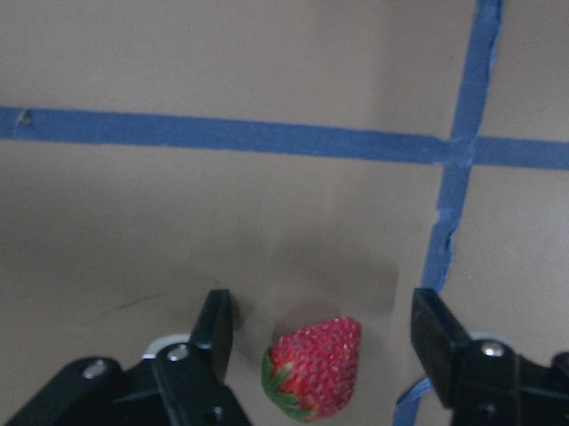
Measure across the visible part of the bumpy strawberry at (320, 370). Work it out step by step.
Physical span ≈ 3.3 cm
Opposite edges: (263, 388), (358, 359)
Span in pixels = √((358 − 263)² + (388 − 359)²) = 99 px
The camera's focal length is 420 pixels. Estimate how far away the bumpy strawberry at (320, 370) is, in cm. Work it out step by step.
Distance from the camera = focal length × physical span / span in pixels = 420 × 3.3 / 99 = 14.0 cm
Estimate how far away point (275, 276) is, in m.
0.15
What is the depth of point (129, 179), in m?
0.13
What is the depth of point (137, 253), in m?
0.14
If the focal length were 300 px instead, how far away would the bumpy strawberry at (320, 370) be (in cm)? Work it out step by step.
Distance from the camera = focal length × physical span / span in pixels = 300 × 3.3 / 99 = 10.0 cm
